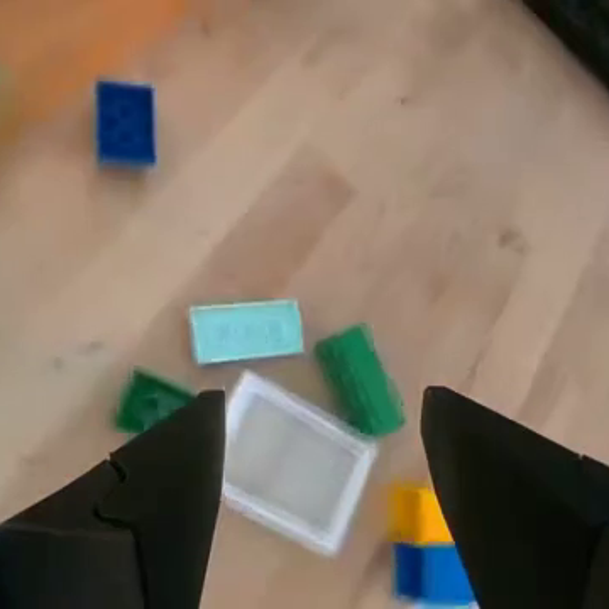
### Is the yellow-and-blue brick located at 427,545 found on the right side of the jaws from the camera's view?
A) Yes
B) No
A

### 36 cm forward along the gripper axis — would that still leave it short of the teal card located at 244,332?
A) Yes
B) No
B

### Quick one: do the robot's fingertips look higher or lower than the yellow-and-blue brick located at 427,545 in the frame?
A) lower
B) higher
B

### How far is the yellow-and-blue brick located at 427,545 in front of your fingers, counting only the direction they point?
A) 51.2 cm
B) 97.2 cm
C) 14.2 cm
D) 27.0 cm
C

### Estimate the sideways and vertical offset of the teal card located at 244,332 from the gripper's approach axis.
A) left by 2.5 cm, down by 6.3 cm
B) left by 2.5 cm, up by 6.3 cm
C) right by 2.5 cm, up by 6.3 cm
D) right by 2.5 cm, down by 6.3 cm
A

